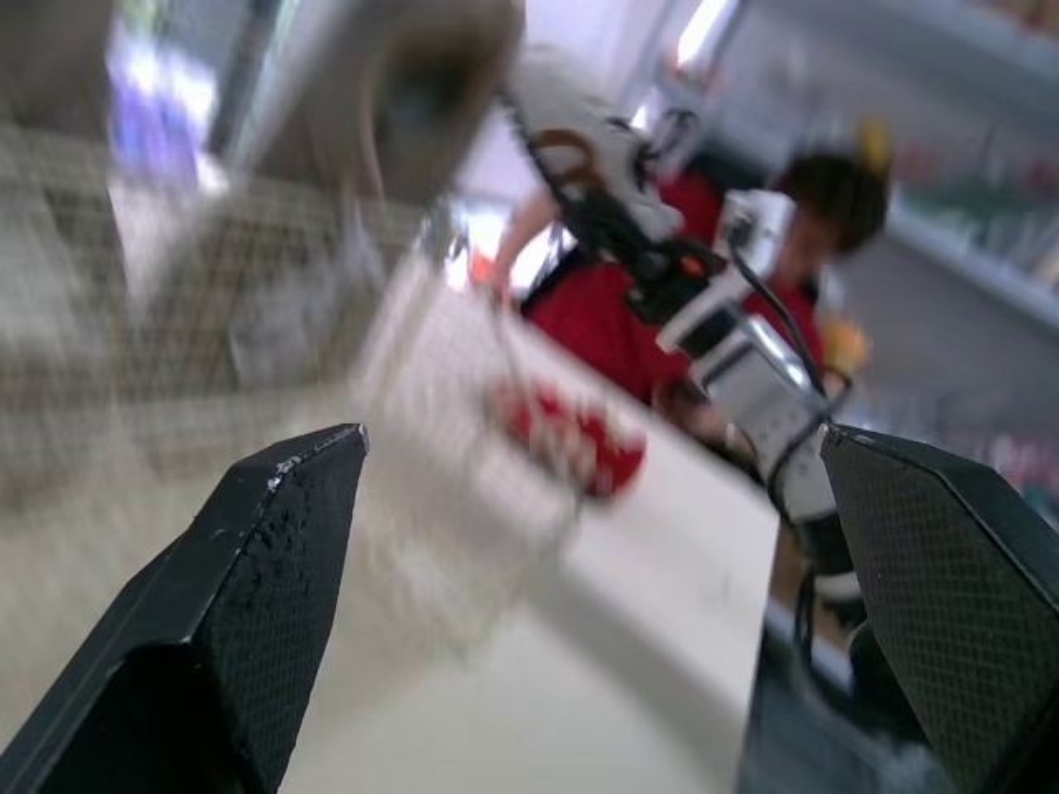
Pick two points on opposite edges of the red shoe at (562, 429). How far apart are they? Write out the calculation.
Physical span ≈ 5.6 cm
Edges: (541, 462), (579, 406)
Span in the image = √((579 − 541)² + (462 − 406)²) = 68 px
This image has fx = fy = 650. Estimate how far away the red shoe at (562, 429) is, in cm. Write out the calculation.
Depth = focal length × physical span / span in the image = 650 × 5.6 / 68 = 53.5 cm
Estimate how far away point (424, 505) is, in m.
0.413
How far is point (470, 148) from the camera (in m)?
0.283
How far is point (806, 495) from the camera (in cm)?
37.8
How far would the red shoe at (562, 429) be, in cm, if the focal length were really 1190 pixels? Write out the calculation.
Depth = focal length × physical span / span in the image = 1190 × 5.6 / 68 = 98.0 cm
